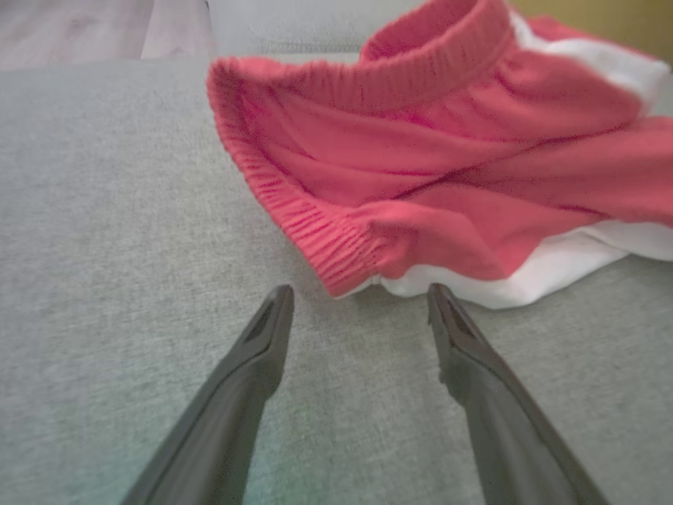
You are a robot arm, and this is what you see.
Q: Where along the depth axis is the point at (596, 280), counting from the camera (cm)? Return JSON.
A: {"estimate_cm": 14}
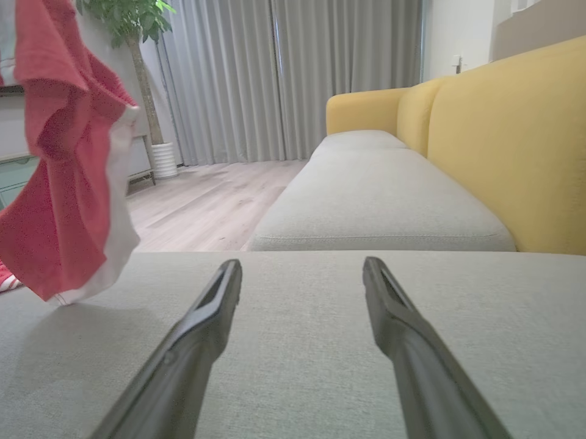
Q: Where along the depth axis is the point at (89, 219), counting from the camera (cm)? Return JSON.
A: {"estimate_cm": 27}
